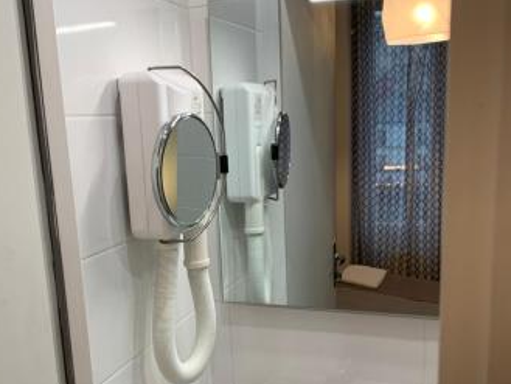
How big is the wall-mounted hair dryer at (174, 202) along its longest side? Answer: The longest side of the wall-mounted hair dryer at (174, 202) is approximately 0.48 meters.
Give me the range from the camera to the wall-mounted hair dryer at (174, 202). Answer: The z-distance from the camera to the wall-mounted hair dryer at (174, 202) is 1.30 meters.
